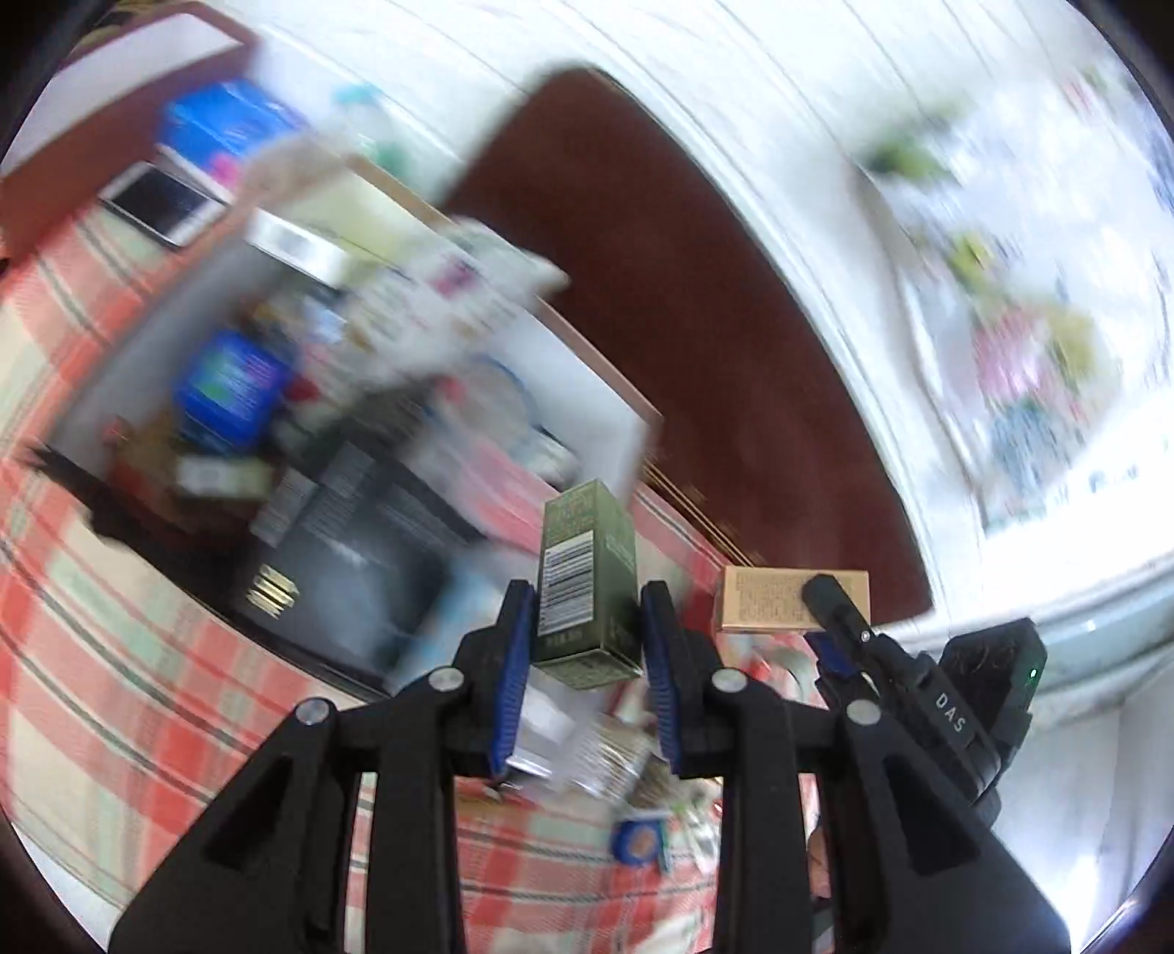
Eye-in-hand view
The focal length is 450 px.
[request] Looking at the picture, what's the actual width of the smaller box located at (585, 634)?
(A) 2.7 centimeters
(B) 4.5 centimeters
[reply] A
